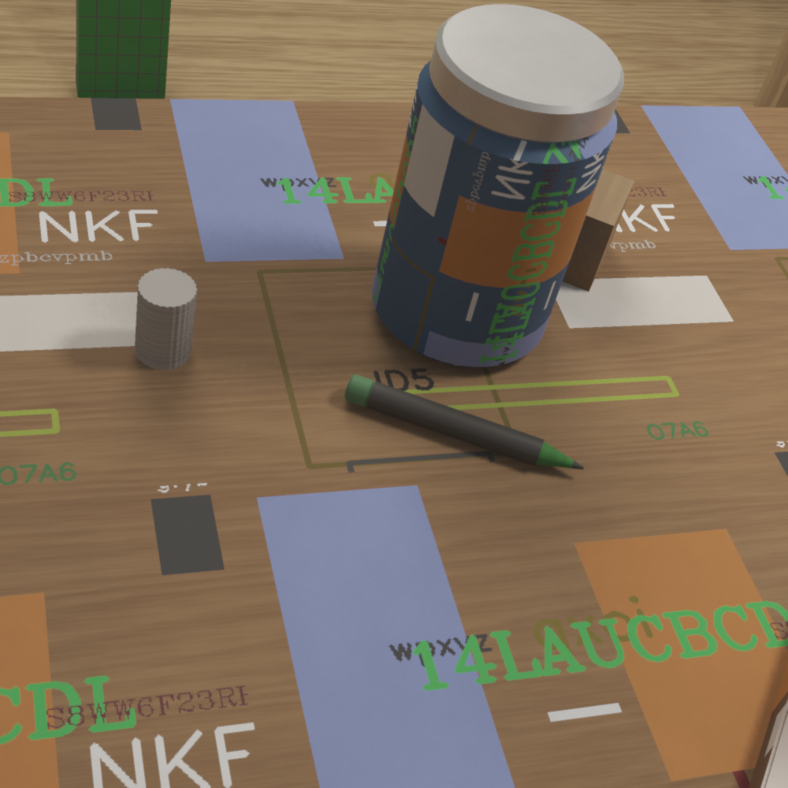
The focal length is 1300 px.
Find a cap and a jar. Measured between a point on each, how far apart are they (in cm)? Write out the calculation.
Cap: pixel (165, 318), depth ≈ 46.8 cm
Jar: pixel (494, 182), depth ≈ 44.7 cm
Gap across the image ≈ 12.5 cm
Depth gap = 46.8 − 44.7 = 2.1 cm
Straight-line distance = √(gap across the image² + depth gap²) = √(12.5² + 2.1²) = 12.7 cm
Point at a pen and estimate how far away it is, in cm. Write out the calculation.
Position in the image: (455, 423)
Edges: (347, 386), (583, 468)
Apparent size = √((583 − 347)² + (468 − 386)²) = 250 px
Physical size ≈ 9.2 cm
Depth = focal length × physical size ÷ apparent size = 1300 × 9.2 ÷ 250 = 47.8 cm
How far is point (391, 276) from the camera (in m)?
0.50
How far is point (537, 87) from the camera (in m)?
0.44
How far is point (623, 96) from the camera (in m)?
1.98
